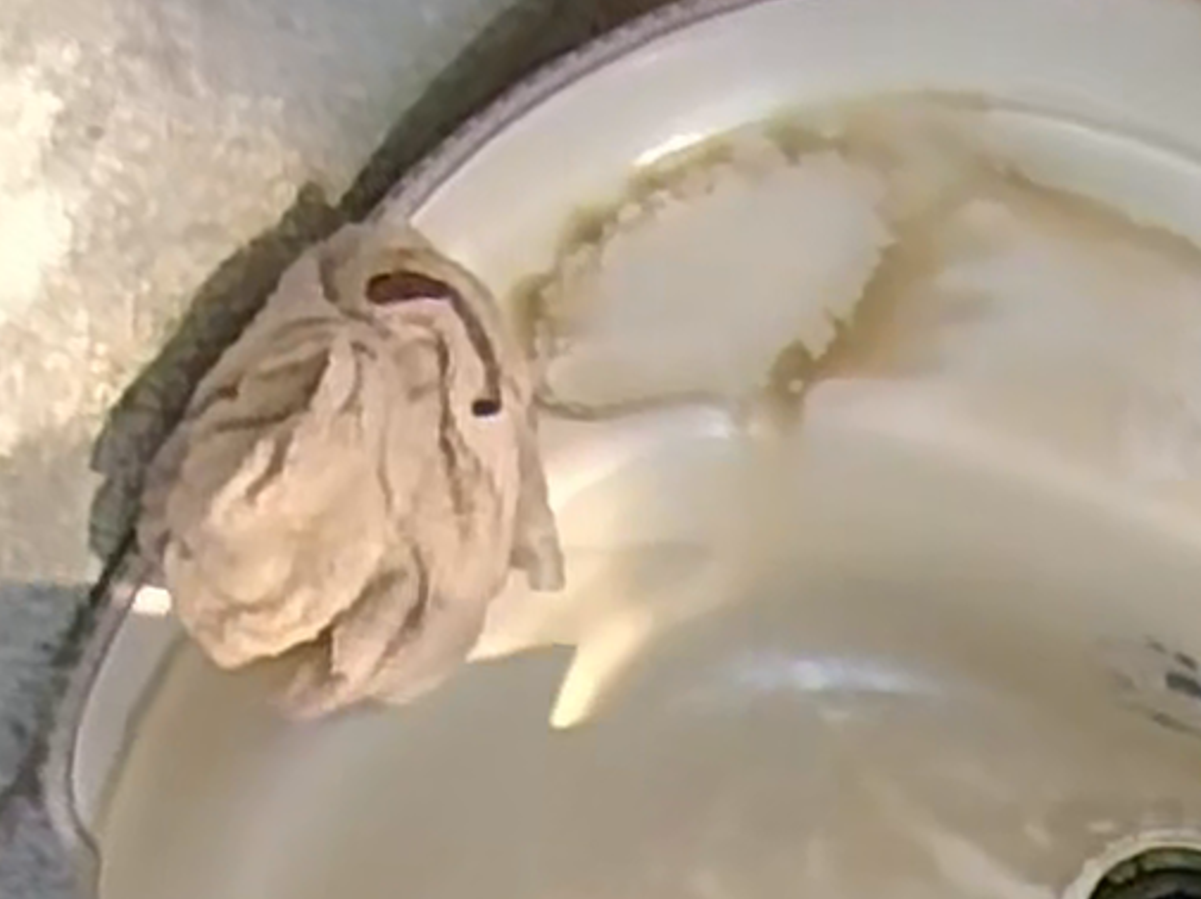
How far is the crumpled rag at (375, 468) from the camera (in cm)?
41.1
